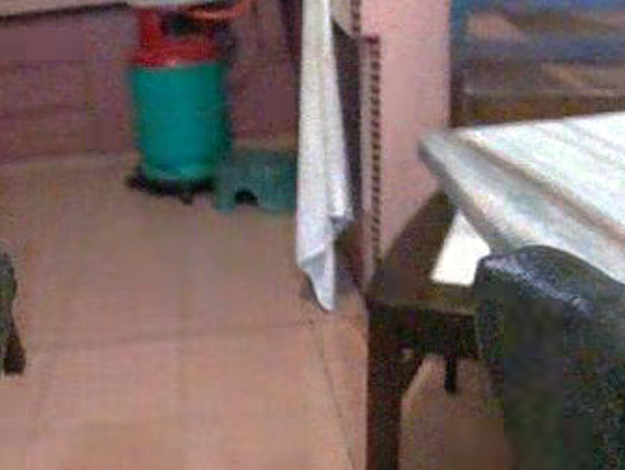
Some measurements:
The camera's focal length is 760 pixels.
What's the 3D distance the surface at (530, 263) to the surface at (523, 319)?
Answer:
0.8 cm
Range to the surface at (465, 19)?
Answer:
109.2 cm
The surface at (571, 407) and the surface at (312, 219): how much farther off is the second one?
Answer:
140.3 cm
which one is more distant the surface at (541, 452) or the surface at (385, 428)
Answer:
the surface at (385, 428)
